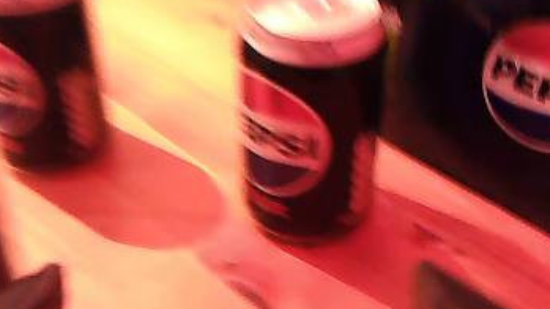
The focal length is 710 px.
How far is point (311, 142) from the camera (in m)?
0.30
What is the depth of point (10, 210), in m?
0.38
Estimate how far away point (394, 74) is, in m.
0.38
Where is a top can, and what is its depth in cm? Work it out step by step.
Position in the image: (317, 19)
Edges: (246, 19), (383, 19)
Size in pixels = 383 - 246 = 137 px
Real size ≈ 5.6 cm
Depth = focal length · real size / size in pixels = 710 · 5.6 / 137 = 29.0 cm
